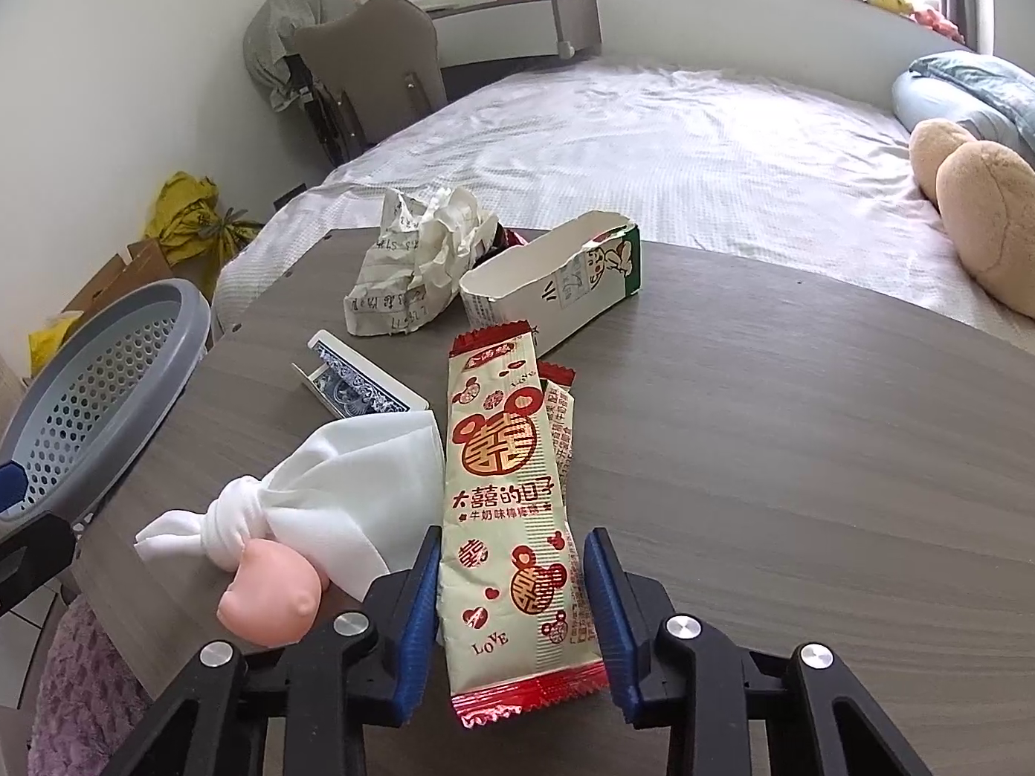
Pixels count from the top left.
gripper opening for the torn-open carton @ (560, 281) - 43mm
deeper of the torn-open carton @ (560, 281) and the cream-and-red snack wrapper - The torn-open carton
